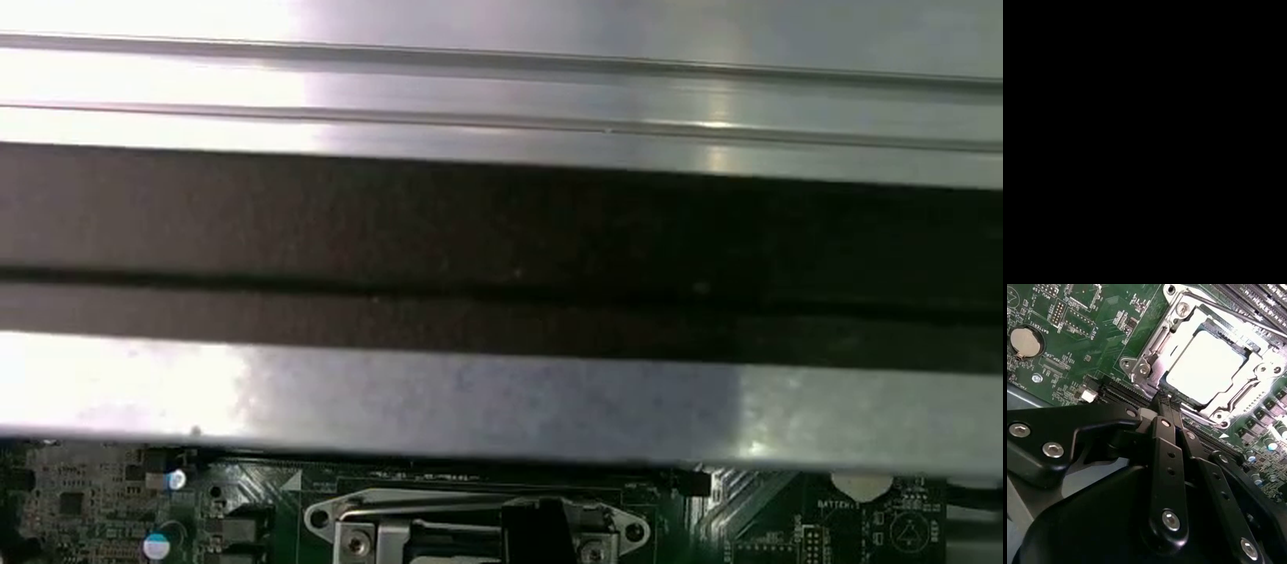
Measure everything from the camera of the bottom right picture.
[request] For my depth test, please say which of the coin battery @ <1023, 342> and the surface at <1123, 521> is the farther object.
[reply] I think the coin battery @ <1023, 342>.
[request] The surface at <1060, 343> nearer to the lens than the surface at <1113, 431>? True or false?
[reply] False
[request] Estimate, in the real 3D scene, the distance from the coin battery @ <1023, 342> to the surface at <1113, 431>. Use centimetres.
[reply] Just about 10 centimeters.
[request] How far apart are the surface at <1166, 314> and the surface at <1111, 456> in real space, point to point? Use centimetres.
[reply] About 10 centimeters, straight-line.
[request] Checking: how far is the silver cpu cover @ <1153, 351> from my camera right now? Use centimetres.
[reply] 16 centimeters from the camera.
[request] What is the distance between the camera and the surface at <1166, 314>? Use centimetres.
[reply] 15 centimeters, roughly.
